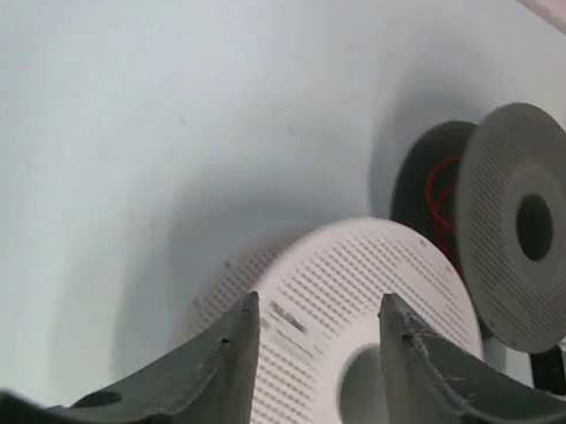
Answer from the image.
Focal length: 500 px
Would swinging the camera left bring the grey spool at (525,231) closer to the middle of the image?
no
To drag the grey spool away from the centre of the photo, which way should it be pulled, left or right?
right
